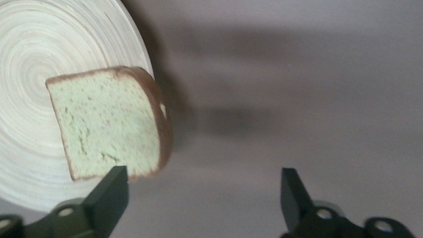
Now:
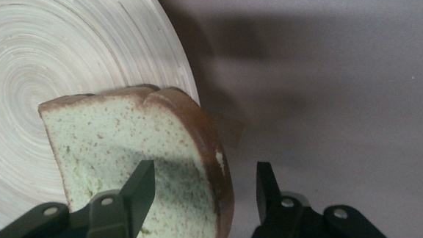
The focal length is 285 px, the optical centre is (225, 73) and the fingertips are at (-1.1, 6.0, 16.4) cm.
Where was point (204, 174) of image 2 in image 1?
[152, 115]
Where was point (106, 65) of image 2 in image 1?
[94, 53]
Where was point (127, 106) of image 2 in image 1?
[107, 77]
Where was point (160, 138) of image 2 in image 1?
[127, 96]
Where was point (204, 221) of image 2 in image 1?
[152, 146]
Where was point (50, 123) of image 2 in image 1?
[54, 91]
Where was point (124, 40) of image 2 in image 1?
[107, 36]
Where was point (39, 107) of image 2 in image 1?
[46, 81]
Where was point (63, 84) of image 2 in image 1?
[63, 66]
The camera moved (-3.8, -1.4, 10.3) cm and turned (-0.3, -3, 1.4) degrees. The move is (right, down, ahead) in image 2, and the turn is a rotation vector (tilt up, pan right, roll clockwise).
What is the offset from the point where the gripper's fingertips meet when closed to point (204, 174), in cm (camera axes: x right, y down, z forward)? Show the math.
Same point in image 1: (152, 115)
Lens distortion: small
Corrected for the turn = (152, 115) rotated by (0.3, 3, -1.4) degrees = (169, 115)
Disparity in y = 115 - 174 = -59 px
Pixels from centre = 115 - 73 = 42 px
Depth = (focal length · move down - pixels from centre · move ahead) / disparity = (285 · (-1.4) - 42 · 10.3) / (-59) = (-399 - 432.6) / (-59) = -831.6 / (-59) = 14.1 cm
Right of the camera = (x - centre x) · depth / focal length = (204 - 225) · 14.1 / 285 = -1.0 cm
Down from the camera = (y - centre y) · depth / focal length = (174 - 73) · 14.1 / 285 = 5.0 cm
Offset = (right, down, depth) - fingertips = (-1.0, 5.0, 14.1) - (-1.1, 6.0, 16.4) = (0.1, -1.0, -2.3) cm
Would closing now pinch that exact spot? maybe
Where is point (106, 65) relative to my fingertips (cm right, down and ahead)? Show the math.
Same point in image 1: (94, 53)
Lens distortion: small, but the shift is too small to rely on once the turn is undone
Estimated depth ≈ 19.6 cm
Right of the camera = (x - centre x) · depth / focal length = (106 - 225) · 19.6 / 285 = -8.2 cm
Down from the camera = (y - centre y) · depth / focal length = (65 - 73) · 19.6 / 285 = -0.6 cm
Offset = (right, down, depth) - fingertips = (-8.2, -0.6, 19.6) - (-1.1, 6.0, 16.4) = (-7.1, -6.6, 3.2) cm
Would closing now pinch that exact spot? no
